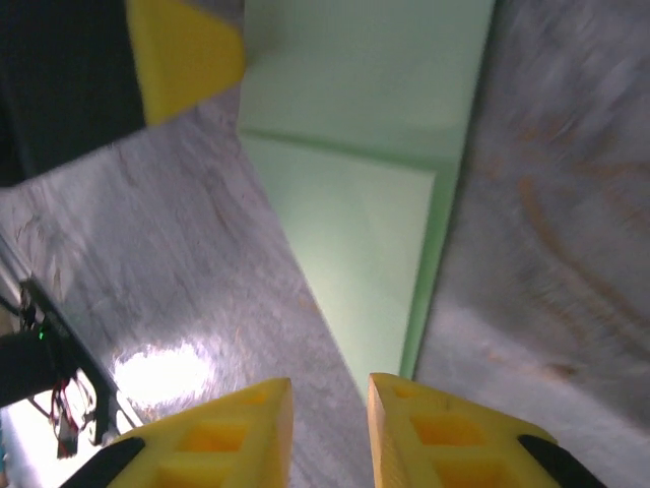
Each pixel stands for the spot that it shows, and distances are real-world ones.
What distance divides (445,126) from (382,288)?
0.179 ft

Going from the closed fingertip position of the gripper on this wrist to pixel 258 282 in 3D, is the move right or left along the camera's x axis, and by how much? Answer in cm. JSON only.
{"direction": "left", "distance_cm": 3.1}

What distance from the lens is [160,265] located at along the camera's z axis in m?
0.231

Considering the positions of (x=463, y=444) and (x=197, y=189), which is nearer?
(x=463, y=444)

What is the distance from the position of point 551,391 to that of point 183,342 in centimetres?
19.0

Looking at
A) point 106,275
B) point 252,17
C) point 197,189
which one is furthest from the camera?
point 106,275

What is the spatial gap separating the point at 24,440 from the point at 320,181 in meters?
0.698

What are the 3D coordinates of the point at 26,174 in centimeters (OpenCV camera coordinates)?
(-8.0, -1.9, 10.5)

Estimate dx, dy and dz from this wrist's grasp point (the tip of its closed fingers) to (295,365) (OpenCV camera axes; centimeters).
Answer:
(-1.4, 1.6, 7.4)

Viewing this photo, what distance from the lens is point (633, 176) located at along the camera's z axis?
8.6 cm

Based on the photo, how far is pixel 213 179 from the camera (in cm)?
18.4

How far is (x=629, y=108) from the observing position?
0.084 m

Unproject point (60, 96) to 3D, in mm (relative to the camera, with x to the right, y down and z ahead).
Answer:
(-67, -37, 98)

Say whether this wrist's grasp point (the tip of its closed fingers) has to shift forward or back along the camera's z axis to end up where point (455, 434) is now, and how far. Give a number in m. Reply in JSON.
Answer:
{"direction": "back", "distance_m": 0.022}

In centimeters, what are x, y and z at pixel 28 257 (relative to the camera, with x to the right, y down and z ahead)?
(-31.9, 1.4, 42.2)

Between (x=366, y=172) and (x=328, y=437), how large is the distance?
10.8 cm

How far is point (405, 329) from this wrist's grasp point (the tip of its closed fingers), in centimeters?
4.4

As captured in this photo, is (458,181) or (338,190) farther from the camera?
(338,190)

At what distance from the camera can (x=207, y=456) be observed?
0.059m

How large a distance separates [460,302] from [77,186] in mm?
297

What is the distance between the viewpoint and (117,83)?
0.333ft

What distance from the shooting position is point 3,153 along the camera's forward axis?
0.106m

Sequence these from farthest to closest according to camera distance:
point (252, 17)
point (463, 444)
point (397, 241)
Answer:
point (252, 17) > point (397, 241) > point (463, 444)

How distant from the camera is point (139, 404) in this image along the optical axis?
0.286 meters

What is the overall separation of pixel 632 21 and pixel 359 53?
0.070 metres

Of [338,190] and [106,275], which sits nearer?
[338,190]

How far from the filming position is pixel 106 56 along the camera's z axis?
0.323ft
